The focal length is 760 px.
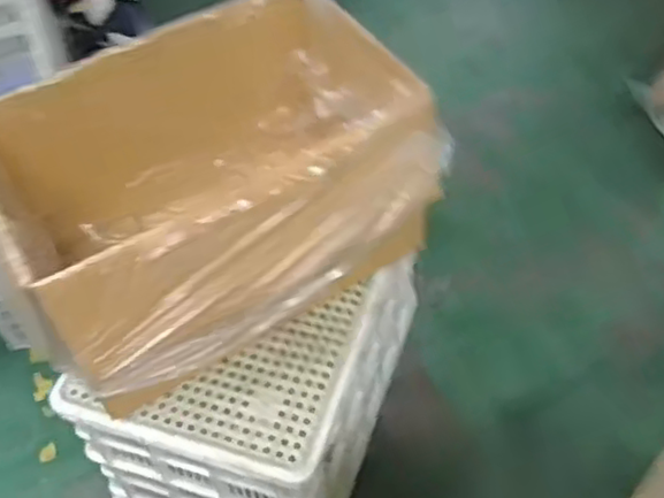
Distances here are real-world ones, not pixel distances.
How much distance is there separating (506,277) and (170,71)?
3.202ft

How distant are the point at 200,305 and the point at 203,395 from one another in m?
0.218

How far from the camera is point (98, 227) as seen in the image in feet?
4.626

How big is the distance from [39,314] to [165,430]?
355mm

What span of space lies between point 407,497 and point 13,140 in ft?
3.169

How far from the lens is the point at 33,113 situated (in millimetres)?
1243

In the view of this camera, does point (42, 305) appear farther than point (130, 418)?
No

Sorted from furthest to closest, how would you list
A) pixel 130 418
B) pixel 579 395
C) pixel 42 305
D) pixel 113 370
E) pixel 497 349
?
pixel 497 349 > pixel 579 395 > pixel 130 418 > pixel 113 370 > pixel 42 305

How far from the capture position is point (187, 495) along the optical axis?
4.569 feet

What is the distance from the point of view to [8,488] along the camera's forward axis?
63.31 inches

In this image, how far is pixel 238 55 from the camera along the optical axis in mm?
1365

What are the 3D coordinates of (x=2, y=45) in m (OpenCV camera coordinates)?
(-0.808, -0.500, 1.874)

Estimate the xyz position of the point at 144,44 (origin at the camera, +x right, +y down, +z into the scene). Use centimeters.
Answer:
(-32.2, -35.2, 130.7)

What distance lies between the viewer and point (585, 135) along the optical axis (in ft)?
7.134

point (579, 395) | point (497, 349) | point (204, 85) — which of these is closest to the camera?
point (204, 85)

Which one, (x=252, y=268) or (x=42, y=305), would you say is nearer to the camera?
(x=42, y=305)

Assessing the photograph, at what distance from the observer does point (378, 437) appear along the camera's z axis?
160.0cm

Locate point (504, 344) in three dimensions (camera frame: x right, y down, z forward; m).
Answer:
(0.425, 0.235, 1.854)

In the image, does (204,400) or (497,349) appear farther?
(497,349)

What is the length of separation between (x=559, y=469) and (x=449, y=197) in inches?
27.64

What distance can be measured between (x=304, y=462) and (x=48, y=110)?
70.8 centimetres

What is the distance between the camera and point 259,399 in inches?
49.37

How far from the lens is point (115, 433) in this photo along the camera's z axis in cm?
129.4
